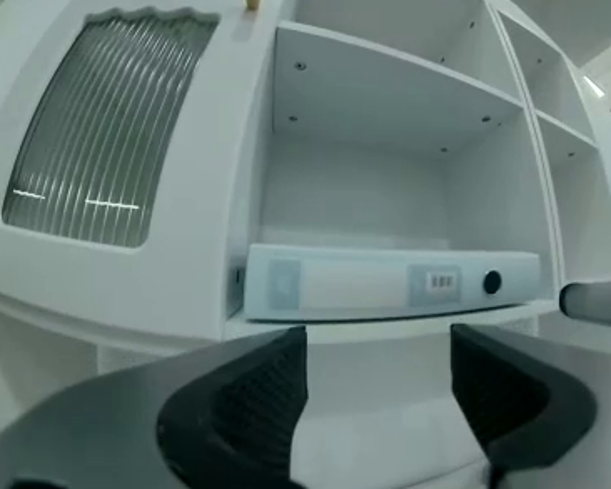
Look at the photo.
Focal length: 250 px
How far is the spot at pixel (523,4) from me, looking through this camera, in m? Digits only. 1.768
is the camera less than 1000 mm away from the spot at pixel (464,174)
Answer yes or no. yes
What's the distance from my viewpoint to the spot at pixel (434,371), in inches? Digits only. 18.1
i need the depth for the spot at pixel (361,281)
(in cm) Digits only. 20.8
